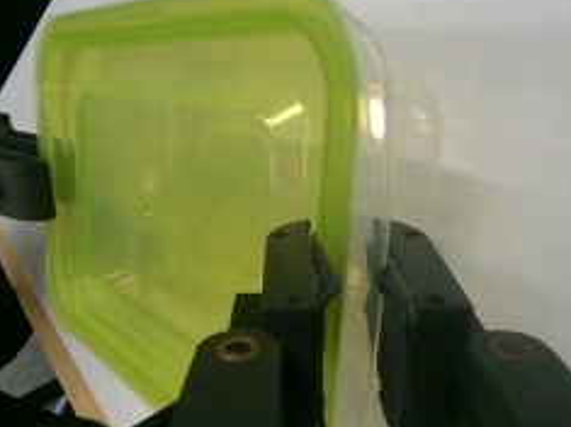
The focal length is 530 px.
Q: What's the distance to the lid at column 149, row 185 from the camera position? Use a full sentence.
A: The distance from the camera to the lid at column 149, row 185 is 184 millimeters.
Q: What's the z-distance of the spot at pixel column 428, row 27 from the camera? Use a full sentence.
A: The picture puts the spot at pixel column 428, row 27 at a depth of 188 millimeters.
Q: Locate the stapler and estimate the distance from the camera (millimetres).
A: I can't see the stapler here.
